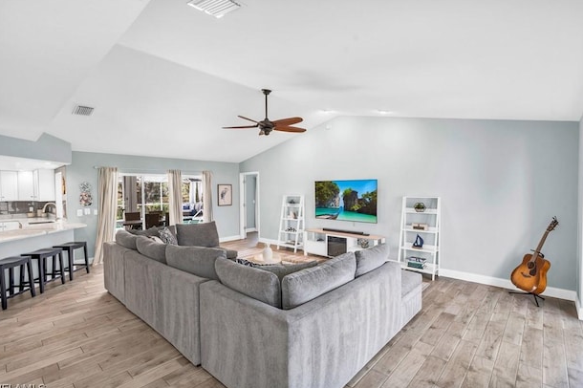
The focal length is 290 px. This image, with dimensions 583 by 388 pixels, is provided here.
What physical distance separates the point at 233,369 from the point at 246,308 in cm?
54

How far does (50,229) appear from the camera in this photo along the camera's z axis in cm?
478

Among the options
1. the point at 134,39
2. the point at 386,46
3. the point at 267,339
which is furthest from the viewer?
the point at 134,39

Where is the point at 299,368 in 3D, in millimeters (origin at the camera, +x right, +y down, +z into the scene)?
(52, 1132, 1872)

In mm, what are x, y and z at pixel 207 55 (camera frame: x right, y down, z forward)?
(-884, -1455, 3060)

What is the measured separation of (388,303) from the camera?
292 cm

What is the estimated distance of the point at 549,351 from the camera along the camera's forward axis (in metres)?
2.93

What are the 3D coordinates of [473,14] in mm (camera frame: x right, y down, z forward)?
(1064, -1047, 1731)

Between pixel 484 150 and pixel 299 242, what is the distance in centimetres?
454

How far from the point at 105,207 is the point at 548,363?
749 cm

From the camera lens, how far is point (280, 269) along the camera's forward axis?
8.24 feet

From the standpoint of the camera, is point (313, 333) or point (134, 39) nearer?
point (313, 333)

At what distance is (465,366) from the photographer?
267 centimetres

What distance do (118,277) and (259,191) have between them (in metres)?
5.05

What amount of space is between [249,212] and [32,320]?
7.55 metres

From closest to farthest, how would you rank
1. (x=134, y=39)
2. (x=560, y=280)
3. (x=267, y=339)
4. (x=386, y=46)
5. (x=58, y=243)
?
(x=267, y=339) → (x=386, y=46) → (x=134, y=39) → (x=560, y=280) → (x=58, y=243)

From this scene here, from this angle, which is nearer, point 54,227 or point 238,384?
point 238,384

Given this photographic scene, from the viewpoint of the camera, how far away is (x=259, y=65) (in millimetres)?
3245

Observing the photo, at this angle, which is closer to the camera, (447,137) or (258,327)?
(258,327)

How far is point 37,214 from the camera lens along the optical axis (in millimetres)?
6811

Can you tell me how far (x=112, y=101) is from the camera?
4.39 metres

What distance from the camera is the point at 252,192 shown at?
1083 centimetres

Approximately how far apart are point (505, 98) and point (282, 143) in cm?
538
